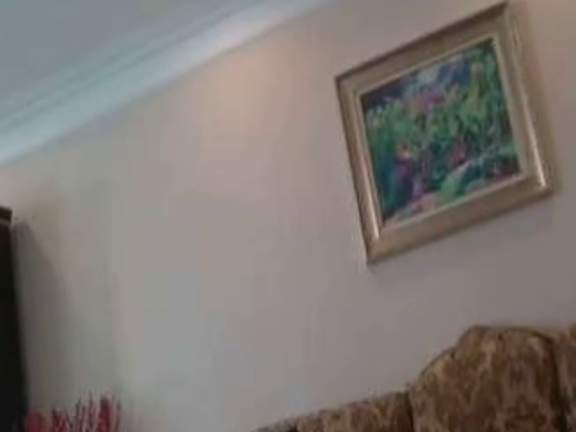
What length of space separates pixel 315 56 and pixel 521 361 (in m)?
1.389

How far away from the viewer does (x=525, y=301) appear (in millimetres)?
2130

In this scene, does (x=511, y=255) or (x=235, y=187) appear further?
(x=235, y=187)

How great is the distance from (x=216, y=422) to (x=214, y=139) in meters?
0.969

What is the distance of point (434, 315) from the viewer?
89.40 inches

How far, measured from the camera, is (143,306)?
112.56 inches

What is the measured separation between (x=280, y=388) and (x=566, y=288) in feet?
4.015

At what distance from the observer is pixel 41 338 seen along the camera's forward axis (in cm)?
308.8

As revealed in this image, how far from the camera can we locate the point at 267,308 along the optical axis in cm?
258.2

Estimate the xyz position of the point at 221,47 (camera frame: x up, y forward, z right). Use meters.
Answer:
(0.599, 2.896, -0.300)

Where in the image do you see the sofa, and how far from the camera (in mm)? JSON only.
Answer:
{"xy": [575, 406], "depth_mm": 1728}

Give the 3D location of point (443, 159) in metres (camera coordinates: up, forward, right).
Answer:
(0.180, 2.348, 0.645)

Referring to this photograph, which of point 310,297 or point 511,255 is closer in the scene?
point 511,255

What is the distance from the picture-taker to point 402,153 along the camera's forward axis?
2419 mm

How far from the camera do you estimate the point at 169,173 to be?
2.911 meters

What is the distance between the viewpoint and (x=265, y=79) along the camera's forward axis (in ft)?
9.061

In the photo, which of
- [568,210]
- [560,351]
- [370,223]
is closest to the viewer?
[560,351]

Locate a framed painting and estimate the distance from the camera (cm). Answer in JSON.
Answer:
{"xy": [445, 130], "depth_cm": 235.7}

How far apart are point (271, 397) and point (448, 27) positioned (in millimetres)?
1402
